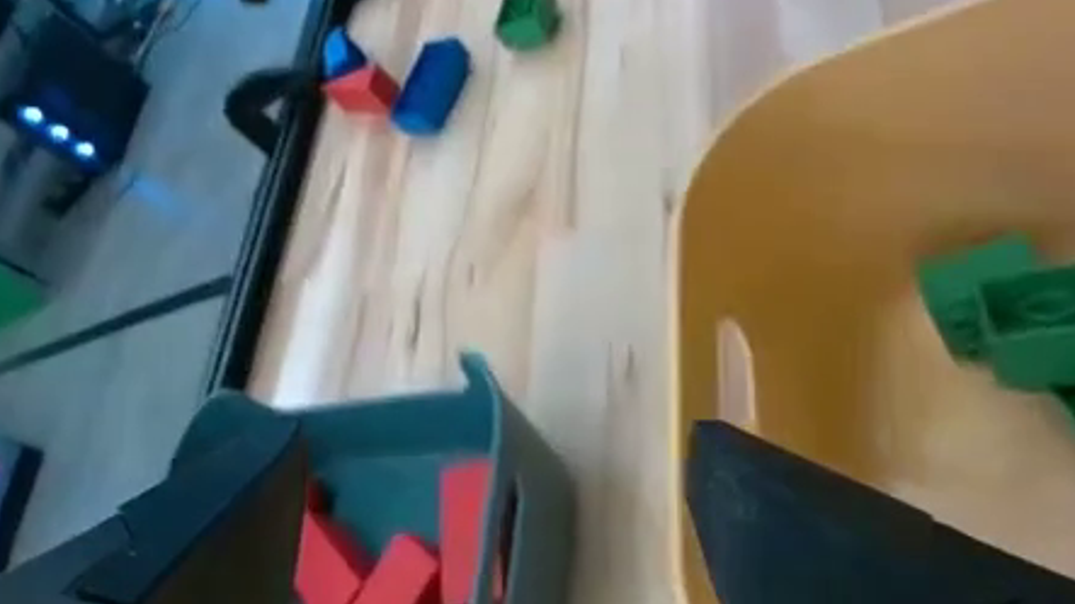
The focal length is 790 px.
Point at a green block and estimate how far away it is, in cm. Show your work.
Pixel: (530, 8)
Opposite edges: (495, 30), (557, 9)
Size in the image = √((557 − 495)² + (30 − 9)²) = 65 px
Actual size ≈ 4.1 cm
Depth = focal length × actual size / size in the image = 790 × 4.1 / 65 = 49.8 cm
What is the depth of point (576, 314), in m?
0.389
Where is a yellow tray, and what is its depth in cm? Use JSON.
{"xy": [1003, 120], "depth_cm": 22.5}
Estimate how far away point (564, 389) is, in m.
0.373
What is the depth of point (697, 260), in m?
0.226
